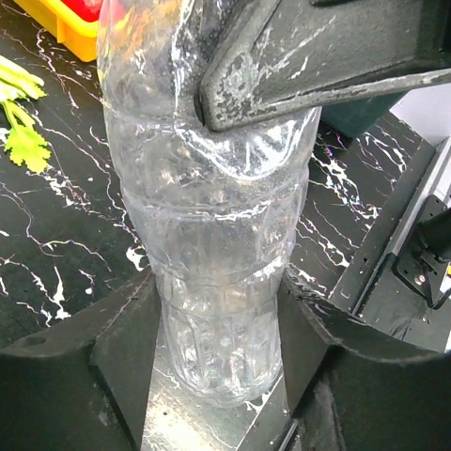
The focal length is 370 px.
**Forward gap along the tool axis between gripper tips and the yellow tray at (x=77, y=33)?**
37.3 cm

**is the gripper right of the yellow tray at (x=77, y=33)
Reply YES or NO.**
YES

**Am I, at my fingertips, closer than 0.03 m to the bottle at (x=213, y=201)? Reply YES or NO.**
NO

